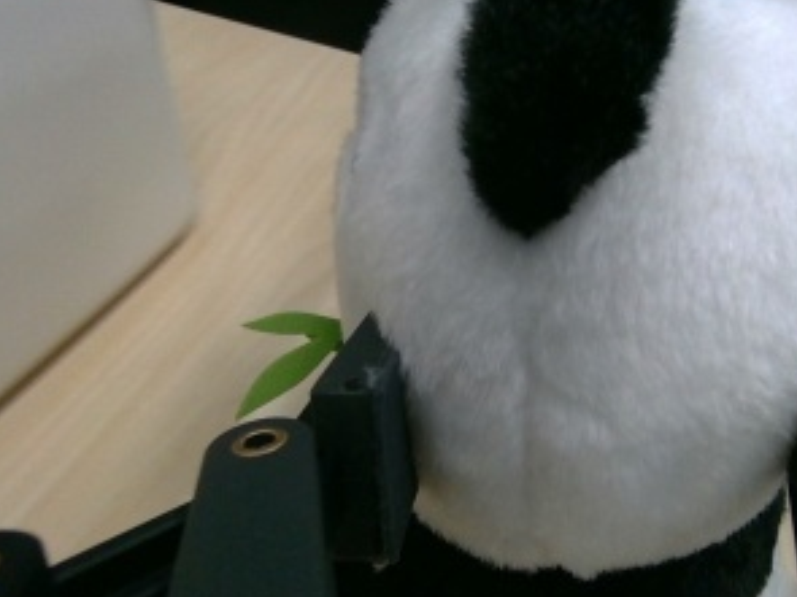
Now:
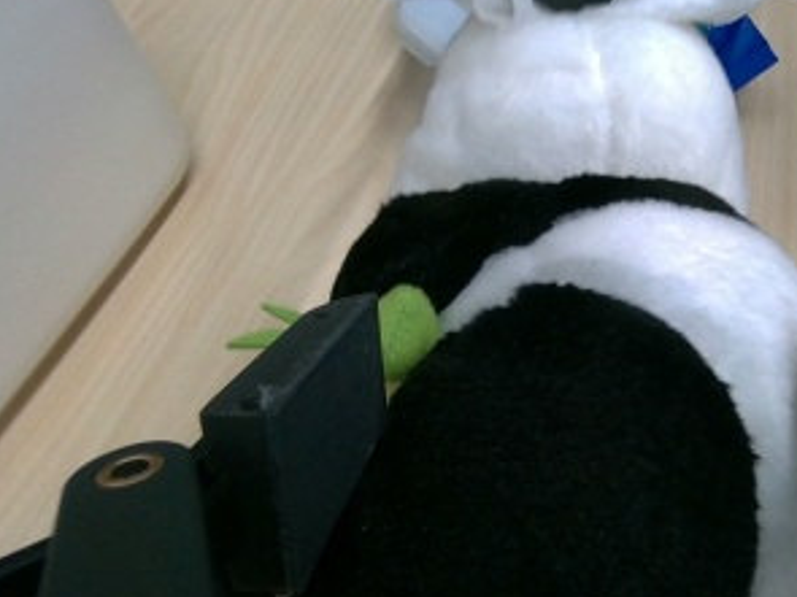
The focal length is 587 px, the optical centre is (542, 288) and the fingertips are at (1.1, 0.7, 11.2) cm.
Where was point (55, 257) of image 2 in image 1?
[59, 283]
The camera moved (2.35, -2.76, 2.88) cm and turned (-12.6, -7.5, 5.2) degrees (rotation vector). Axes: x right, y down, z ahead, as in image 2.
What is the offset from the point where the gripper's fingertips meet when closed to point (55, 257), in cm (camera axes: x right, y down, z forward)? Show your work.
Match in image 1: (59, 283)
Lens distortion: small
With the camera's turn undone = (59, 283) rotated by (12.6, 7.5, -5.2) degrees = (165, 196)
Disparity in x = 165 - 55 = 110 px
Pixels from centre = 165 - 542 = -377 px
Depth = (focal length * move right - pixels from centre * move ahead) / disparity = (587 * 2.35 - (-377) * 2.88) / 110 = (1379.45 - (-1085.76)) / 110 = 2465.21 / 110 = 22.4 cm
Right of the camera: about -18.8 cm
Down from the camera: about -1.2 cm
From the fingertips = (right, down, depth) - fingertips = (-18.8, -1.2, 22.4) - (1.1, 0.7, 11.2) = (-19.9, -1.9, 11.2) cm
Would closing now pinch that exact spot? no
